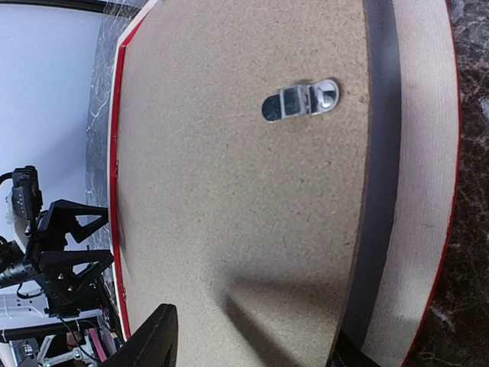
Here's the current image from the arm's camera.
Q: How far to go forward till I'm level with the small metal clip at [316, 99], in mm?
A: 14 mm
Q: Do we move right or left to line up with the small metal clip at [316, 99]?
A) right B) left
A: A) right
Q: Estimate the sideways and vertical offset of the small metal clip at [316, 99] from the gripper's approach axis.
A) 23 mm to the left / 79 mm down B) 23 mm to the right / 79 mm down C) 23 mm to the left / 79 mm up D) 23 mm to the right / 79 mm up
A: D) 23 mm to the right / 79 mm up
